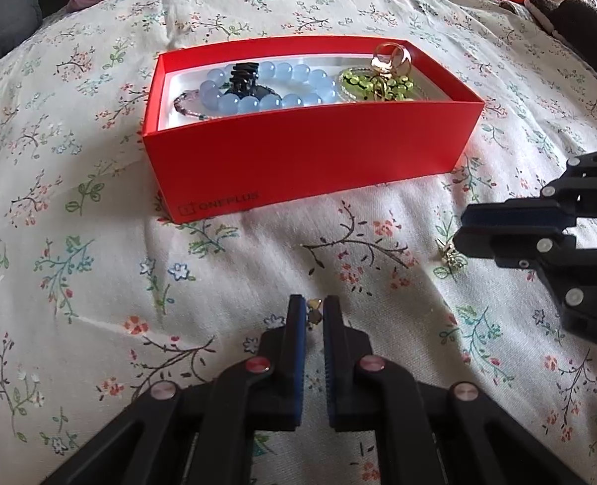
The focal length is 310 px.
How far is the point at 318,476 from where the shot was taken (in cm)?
9.2

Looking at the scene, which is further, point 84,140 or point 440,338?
point 84,140

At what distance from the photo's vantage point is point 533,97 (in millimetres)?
261

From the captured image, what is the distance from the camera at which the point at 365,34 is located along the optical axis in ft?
0.907

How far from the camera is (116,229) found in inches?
5.46

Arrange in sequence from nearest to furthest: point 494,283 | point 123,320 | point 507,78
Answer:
1. point 123,320
2. point 494,283
3. point 507,78

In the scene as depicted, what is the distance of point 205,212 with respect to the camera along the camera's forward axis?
148 millimetres

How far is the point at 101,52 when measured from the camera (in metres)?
0.230

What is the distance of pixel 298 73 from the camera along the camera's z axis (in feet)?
0.538

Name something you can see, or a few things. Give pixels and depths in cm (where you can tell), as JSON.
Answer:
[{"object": "small gold earring", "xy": [313, 310]}, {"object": "blue bead bracelet", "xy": [266, 90]}, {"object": "floral bedspread", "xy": [53, 224], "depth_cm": 13.8}, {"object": "red box", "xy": [316, 160], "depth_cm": 14.1}]

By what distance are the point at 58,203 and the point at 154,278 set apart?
9.2 cm

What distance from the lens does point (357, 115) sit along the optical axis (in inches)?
4.92

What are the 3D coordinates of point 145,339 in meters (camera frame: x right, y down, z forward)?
(-0.066, 0.042, 0.116)

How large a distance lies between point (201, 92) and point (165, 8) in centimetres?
23.8

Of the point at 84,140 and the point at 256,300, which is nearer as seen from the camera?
the point at 256,300

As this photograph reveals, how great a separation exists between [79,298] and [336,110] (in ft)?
0.488

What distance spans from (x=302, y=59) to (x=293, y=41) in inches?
0.55

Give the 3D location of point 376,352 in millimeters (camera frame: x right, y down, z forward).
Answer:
(33, 48, 122)
